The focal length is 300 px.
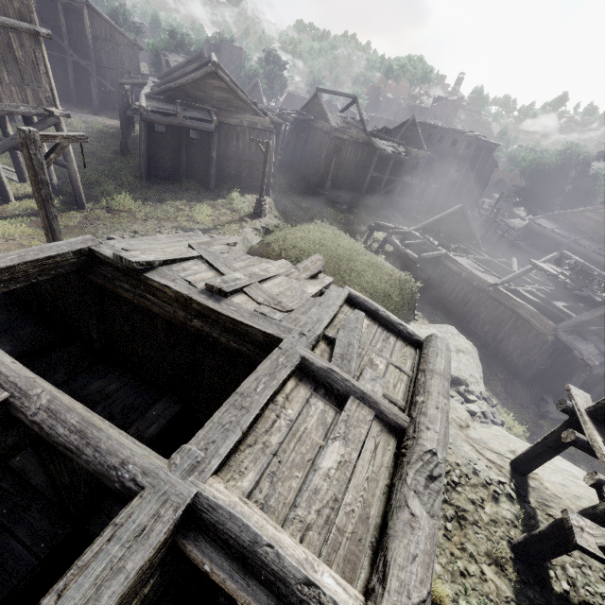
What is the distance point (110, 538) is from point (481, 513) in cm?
768

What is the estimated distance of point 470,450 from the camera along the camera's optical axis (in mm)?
8336

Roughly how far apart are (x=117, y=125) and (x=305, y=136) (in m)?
21.7

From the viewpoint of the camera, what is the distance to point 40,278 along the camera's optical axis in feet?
16.9

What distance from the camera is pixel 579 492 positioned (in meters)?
7.95

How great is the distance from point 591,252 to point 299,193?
2950 centimetres

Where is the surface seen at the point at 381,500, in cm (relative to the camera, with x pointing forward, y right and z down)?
(346, 90, 227)

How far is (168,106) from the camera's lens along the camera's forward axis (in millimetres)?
20422

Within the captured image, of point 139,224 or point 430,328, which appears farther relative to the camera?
point 430,328

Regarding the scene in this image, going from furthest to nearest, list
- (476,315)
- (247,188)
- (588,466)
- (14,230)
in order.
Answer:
(247,188)
(476,315)
(588,466)
(14,230)

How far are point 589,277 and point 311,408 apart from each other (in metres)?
23.5

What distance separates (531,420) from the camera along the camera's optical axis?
639 inches

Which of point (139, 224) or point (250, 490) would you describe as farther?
point (139, 224)

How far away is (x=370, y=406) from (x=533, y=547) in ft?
17.0

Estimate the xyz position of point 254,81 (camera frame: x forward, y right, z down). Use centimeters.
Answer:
(4809, -759, -3509)

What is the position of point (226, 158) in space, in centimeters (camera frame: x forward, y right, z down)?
(2436, -613, -1161)

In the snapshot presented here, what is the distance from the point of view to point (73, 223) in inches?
576

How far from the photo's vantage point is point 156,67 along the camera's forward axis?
46812mm

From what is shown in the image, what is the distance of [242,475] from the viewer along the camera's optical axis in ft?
10.1

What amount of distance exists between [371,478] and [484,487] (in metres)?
5.81

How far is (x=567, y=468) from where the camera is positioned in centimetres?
904

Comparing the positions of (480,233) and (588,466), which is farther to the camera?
(480,233)

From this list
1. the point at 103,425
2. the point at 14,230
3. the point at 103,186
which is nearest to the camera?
the point at 103,425
